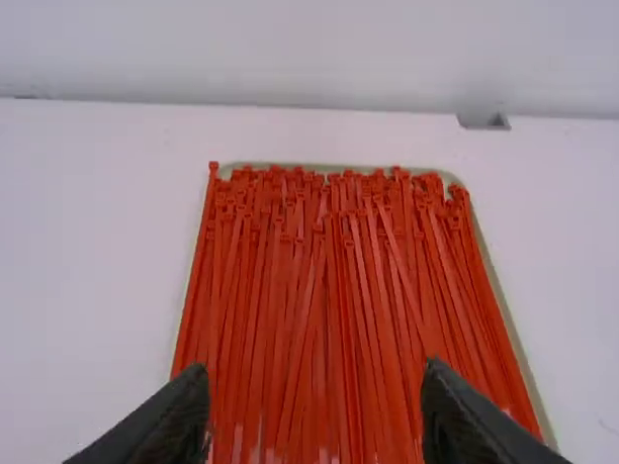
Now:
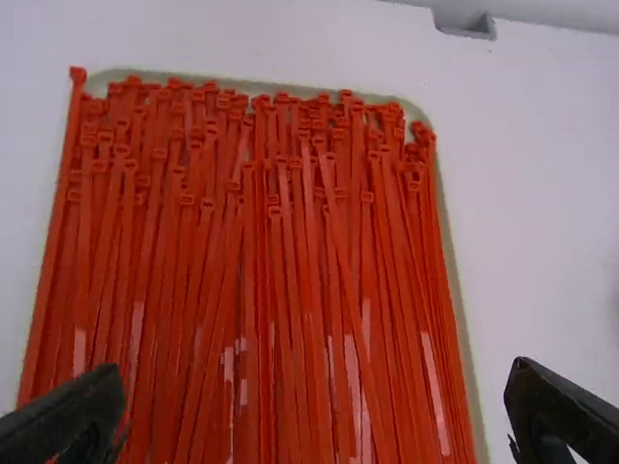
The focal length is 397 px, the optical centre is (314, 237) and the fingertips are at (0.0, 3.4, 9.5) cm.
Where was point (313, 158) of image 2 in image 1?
[374, 210]
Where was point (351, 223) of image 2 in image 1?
[408, 252]
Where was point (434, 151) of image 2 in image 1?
[469, 202]
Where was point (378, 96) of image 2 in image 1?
[421, 169]
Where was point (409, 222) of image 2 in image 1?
[454, 251]
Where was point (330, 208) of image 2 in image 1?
[390, 242]
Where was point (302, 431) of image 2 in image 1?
[380, 392]
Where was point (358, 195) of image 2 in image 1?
[411, 233]
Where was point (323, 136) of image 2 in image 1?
[381, 196]
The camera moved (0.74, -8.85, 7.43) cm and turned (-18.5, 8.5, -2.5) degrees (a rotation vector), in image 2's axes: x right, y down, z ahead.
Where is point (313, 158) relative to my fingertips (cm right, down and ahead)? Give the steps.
Same point in image 1: (374, 210)
Lens distortion: small
Without the rotation = (374, 210) rotated by (18.5, -8.5, 2.5) degrees = (321, 76)
Disparity in y = 76 - 158 = -82 px
Pixels from centre = 76 - 237 = -161 px
Depth = (focal length * move down - pixels from centre * move ahead) / disparity = (397 * (-8.85) - (-161) * 7.43) / (-82) = (-3513.45 - (-1196.23)) / (-82) = -2317.22 / (-82) = 28.3 cm
Right of the camera = (x - centre x) * depth / focal length = (313 - 314) * 28.3 / 397 = -0.1 cm
Down from the camera = (y - centre y) * depth / focal length = (158 - 237) * 28.3 / 397 = -5.6 cm
From the fingertips = (right, down, depth) - fingertips = (-0.1, -5.6, 28.3) - (0.0, 3.4, 9.5) = (-0.1, -9.0, 18.8) cm
Is that point where the fingertips would close? no
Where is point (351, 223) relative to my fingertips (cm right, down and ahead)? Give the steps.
Same point in image 1: (408, 252)
Lens distortion: small
Without the rotation = (408, 252) rotated by (18.5, -8.5, 2.5) degrees = (352, 125)
Disparity in y = 125 - 223 = -98 px
Pixels from centre = 125 - 237 = -112 px
Depth = (focal length * move down - pixels from centre * move ahead) / disparity = (397 * (-8.85) - (-112) * 7.43) / (-98) = (-3513.45 - (-832.16)) / (-98) = -2681.29 / (-98) = 27.4 cm
Right of the camera = (x - centre x) * depth / focal length = (351 - 314) * 27.4 / 397 = 2.6 cm
Down from the camera = (y - centre y) * depth / focal length = (223 - 237) * 27.4 / 397 = -1.0 cm
From the fingertips = (right, down, depth) - fingertips = (2.6, -1.0, 27.4) - (0.0, 3.4, 9.5) = (2.6, -4.4, 17.9) cm
Is that point where the fingertips would close? no
